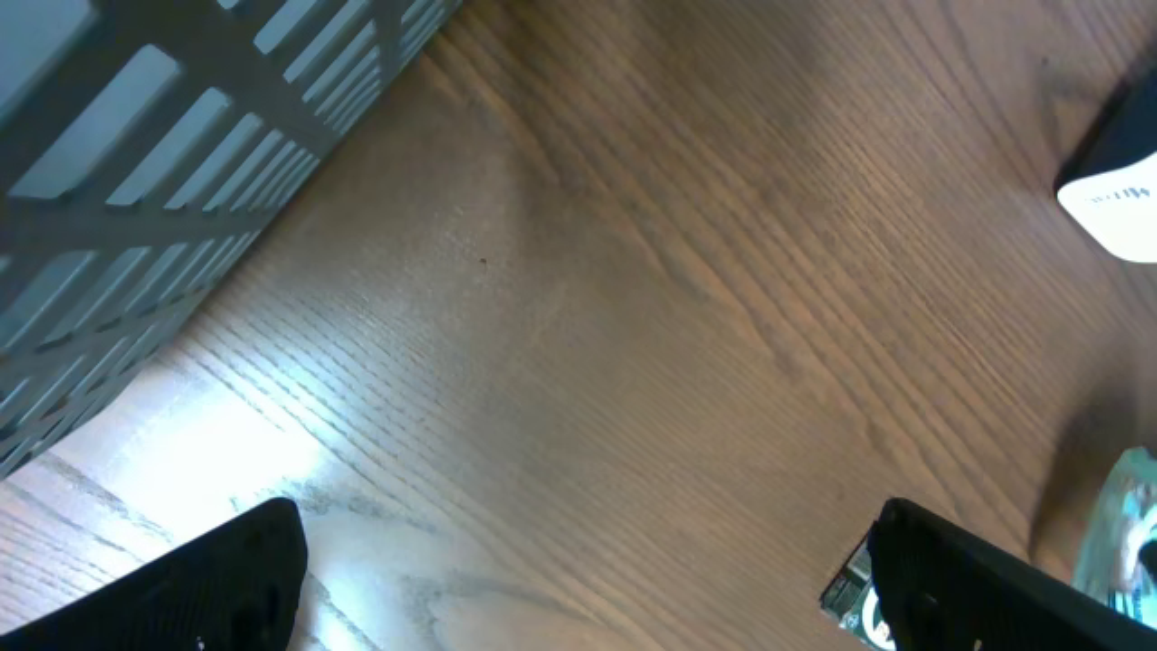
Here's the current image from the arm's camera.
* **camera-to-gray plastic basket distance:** 0.11 meters
